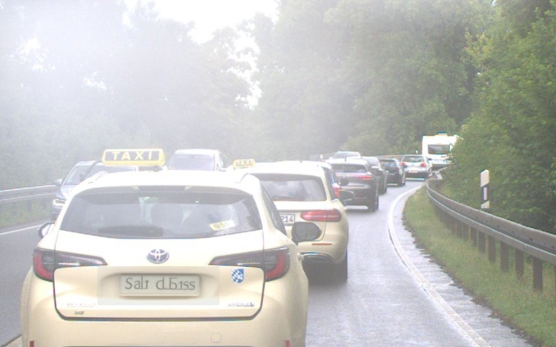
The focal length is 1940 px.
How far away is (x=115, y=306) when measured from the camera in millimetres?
11109

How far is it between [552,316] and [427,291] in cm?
488

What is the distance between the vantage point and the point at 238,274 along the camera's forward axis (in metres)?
11.1

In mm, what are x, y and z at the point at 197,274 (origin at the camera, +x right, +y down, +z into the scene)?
(-459, 574, 11074)

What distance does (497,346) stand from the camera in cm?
1580

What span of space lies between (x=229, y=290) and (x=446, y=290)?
1153 cm

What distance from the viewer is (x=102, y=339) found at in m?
11.1

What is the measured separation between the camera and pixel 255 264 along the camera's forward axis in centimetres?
1120

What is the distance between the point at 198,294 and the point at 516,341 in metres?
5.55

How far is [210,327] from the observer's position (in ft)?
36.2

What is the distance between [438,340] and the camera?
53.6 ft

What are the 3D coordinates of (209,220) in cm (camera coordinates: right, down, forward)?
(-46, 31, 1308)

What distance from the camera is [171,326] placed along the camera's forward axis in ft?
36.3

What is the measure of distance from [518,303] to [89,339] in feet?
27.9

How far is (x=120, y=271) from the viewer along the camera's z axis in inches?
436

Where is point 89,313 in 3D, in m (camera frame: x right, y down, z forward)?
(-1.08, 0.80, 11.13)

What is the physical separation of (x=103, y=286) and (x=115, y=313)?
0.17 meters

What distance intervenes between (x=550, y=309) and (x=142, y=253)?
7483 millimetres
